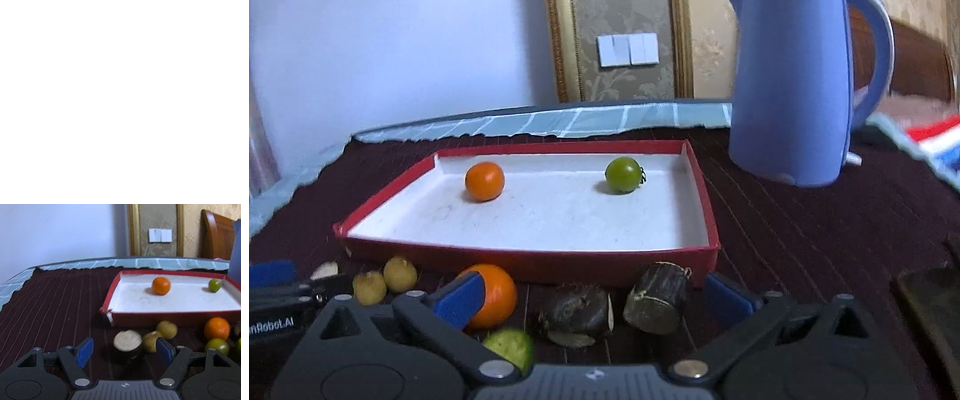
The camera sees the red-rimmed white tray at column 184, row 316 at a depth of 20.4 centimetres.
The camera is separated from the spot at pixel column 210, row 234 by 89.3 centimetres.
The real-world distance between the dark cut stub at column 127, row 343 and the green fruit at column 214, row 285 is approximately 28.3 centimetres.
